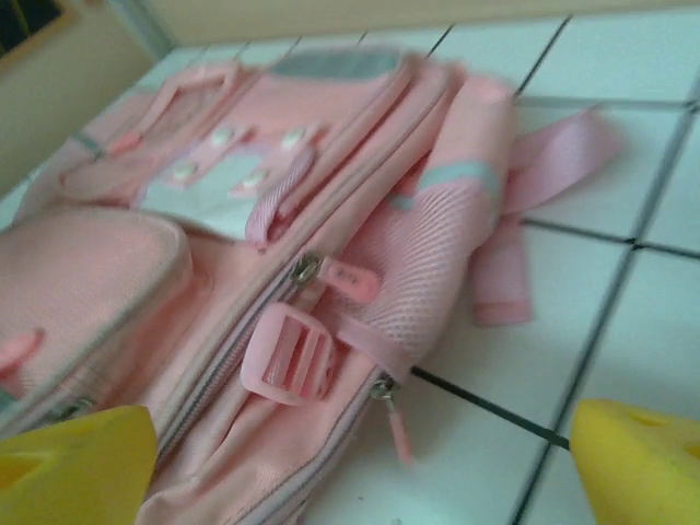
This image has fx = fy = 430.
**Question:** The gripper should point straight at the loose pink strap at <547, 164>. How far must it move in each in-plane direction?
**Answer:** right 9.9 cm; up 2.1 cm

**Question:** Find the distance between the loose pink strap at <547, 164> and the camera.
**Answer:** 22.1 cm

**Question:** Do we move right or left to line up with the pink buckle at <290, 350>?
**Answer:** left

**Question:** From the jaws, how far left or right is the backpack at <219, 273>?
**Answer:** left 6.0 cm

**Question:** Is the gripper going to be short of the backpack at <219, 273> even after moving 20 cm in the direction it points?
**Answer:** no

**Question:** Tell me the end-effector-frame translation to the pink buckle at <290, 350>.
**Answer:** left 2.4 cm; down 2.6 cm; forward 6.0 cm

